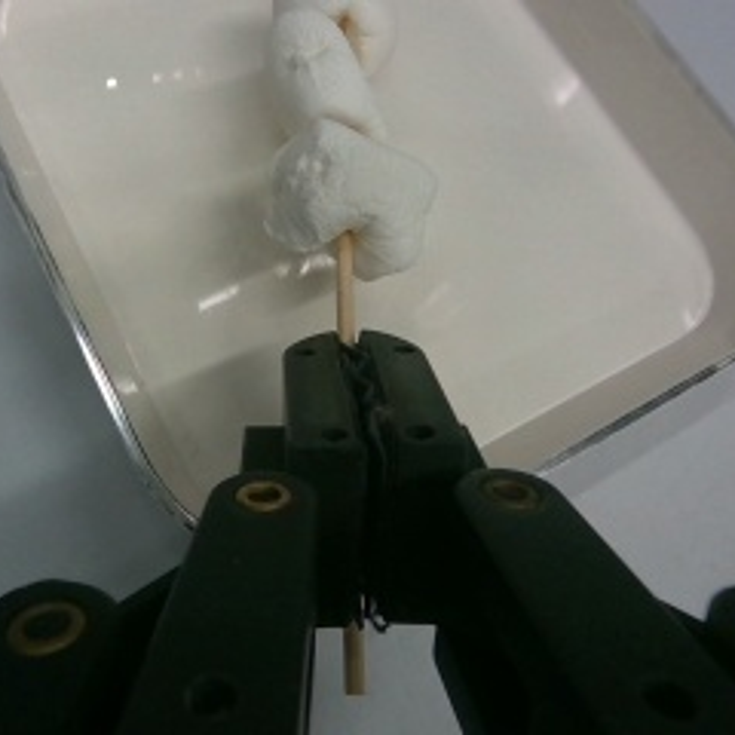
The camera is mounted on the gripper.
Operator: Which side of centre would the shallow white tray at [607, 277] appear on in a copy of this photo wrongly mirrored left-to-right twice, right or left?
Robot: Right
Operator: If I push the shallow white tray at [607, 277] from its left side, will it move toward the centre or away from the centre of the photo?
Robot: Away from the centre
